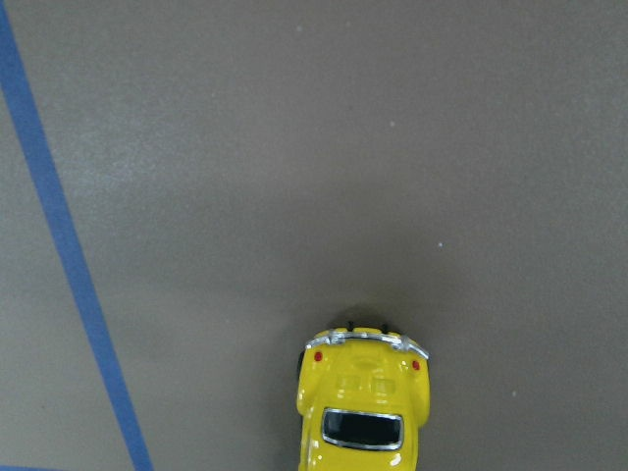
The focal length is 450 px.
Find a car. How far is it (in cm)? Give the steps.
Location: (363, 394)
Opposite edges: (296, 397), (429, 397)
Span in pixels = 429 − 296 = 133 px
Real span ≈ 4.6 cm
Distance = focal length × real span / span in pixels = 450 × 4.6 / 133 = 15.6 cm
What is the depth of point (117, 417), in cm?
22.1
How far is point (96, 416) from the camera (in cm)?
22.4
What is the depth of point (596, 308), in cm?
15.5
